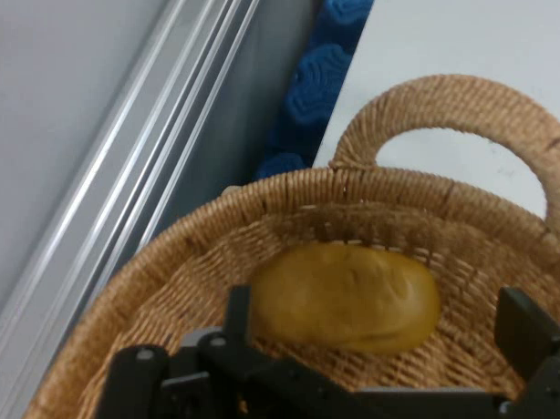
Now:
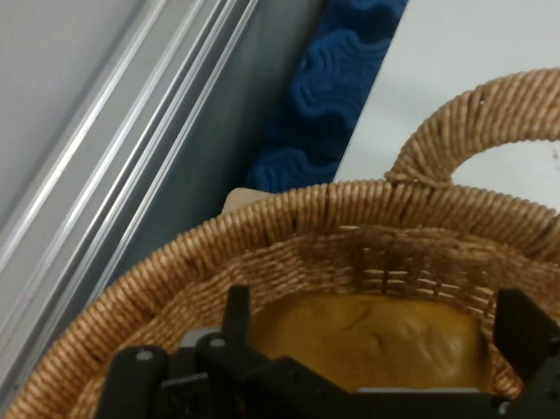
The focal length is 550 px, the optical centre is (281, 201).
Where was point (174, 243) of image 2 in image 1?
[175, 225]
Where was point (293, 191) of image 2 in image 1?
[260, 180]
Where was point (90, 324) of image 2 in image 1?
[117, 289]
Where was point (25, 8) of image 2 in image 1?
[50, 54]
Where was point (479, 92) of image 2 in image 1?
[383, 97]
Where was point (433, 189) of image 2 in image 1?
[363, 171]
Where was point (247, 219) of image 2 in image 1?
[228, 204]
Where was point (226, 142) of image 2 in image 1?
[233, 153]
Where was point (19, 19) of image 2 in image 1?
[46, 63]
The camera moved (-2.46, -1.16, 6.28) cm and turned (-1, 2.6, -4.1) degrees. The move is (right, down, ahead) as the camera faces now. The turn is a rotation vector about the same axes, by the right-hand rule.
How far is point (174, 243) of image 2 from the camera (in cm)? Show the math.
Same point in image 1: (175, 225)
Lens distortion: small
Corrected for the turn = (175, 225) rotated by (1, -2.6, 4.1) degrees = (148, 207)
Shift in y = 207 - 243 = -36 px
Pixels from centre = 207 - 201 = 6 px
Depth = (focal length × move down - pixels from centre × move ahead) / shift = (550 × (-1.16) - 6 × 6.28) / (-36) = (-638 - 37.68) / (-36) = -675.68 / (-36) = 18.8 cm
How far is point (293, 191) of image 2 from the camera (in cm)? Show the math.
Same point in image 1: (260, 180)
Lens distortion: small
Corrected for the turn = (260, 180) rotated by (1, -2.6, 4.1) degrees = (237, 168)
Shift in x = 237 - 293 = -56 px
Pixels from centre = 237 - 281 = -44 px
Depth = (focal length × move right - pixels from centre × move ahead) / shift = (550 × (-2.46) - (-44) × 6.28) / (-56) = (-1353 - (-276.32)) / (-56) = -1076.68 / (-56) = 19.2 cm
